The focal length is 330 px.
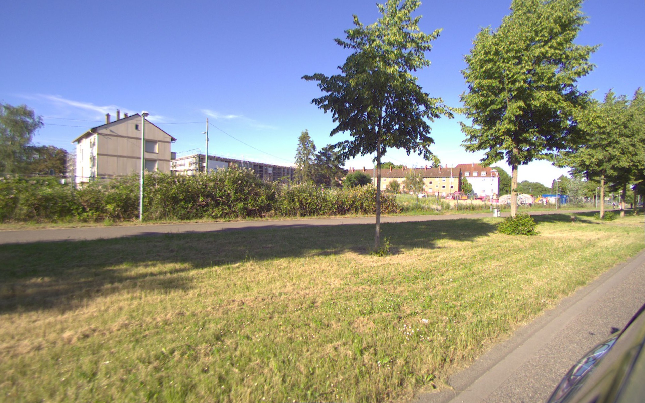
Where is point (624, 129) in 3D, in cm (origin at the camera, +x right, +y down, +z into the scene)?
(2377, -510, 2592)

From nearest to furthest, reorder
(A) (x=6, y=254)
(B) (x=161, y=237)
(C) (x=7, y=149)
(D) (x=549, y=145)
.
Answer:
(A) (x=6, y=254), (B) (x=161, y=237), (D) (x=549, y=145), (C) (x=7, y=149)

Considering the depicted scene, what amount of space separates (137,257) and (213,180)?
10000mm

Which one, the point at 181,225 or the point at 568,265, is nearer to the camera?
the point at 568,265

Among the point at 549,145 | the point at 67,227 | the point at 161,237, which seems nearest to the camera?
the point at 161,237

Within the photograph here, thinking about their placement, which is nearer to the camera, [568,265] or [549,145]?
[568,265]

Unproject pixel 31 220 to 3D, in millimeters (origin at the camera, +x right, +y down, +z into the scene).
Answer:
(-10313, 803, 11988)

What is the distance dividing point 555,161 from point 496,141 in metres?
2.90

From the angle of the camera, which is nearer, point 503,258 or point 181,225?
point 503,258

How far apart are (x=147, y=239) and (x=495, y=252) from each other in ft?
32.2

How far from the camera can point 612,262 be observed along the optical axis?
306 inches

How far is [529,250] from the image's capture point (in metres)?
9.68

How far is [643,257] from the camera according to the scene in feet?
29.7

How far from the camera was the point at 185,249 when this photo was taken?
8.40m

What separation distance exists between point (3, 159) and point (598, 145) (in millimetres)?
63663

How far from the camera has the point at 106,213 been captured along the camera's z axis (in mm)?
13703

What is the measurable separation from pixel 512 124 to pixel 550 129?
3928 mm

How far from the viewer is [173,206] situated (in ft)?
50.6

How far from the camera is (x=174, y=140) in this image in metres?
53.8

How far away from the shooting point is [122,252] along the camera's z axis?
25.1ft

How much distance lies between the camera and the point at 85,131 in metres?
48.1

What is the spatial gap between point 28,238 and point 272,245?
6826 millimetres

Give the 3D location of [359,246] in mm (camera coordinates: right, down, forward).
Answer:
(1231, 1386, 9856)
